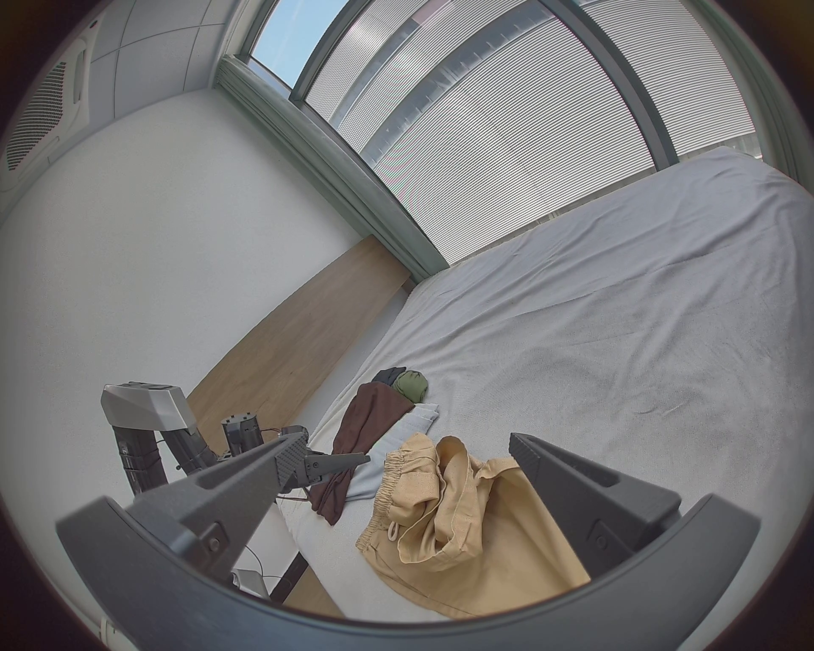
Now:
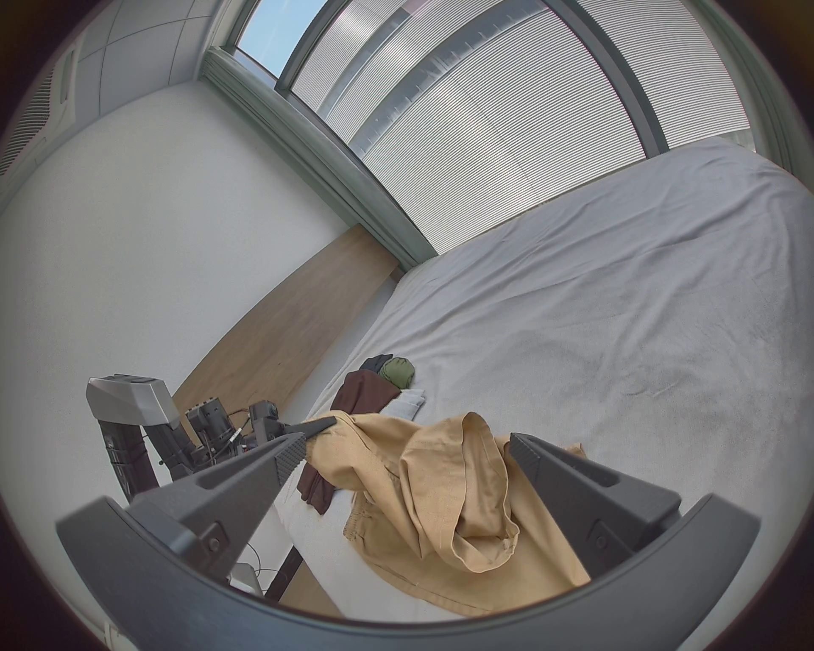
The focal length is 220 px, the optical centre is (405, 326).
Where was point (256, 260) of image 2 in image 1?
[270, 269]
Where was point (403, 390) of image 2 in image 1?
[417, 404]
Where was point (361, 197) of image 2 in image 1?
[375, 209]
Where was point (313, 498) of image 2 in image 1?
[324, 509]
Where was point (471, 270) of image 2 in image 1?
[483, 283]
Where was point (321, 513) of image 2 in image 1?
[331, 523]
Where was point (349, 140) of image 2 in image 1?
[360, 150]
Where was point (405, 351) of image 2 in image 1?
[418, 364]
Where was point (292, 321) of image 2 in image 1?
[305, 331]
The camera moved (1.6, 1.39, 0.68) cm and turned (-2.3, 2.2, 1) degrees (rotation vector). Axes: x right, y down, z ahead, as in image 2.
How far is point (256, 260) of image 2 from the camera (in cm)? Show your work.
In image 1: (270, 269)
Lens distortion: too large to triangulate
Depth ≈ 94.4 cm
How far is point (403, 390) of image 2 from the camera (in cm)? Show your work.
In image 1: (417, 404)
Lens distortion: small
Without the rotation = (417, 404) rotated by (2.3, -2.2, -1) degrees = (410, 394)
Parallax in x = 410 - 403 = 7 px, too small to triangulate
Depth ≈ 53.8 cm
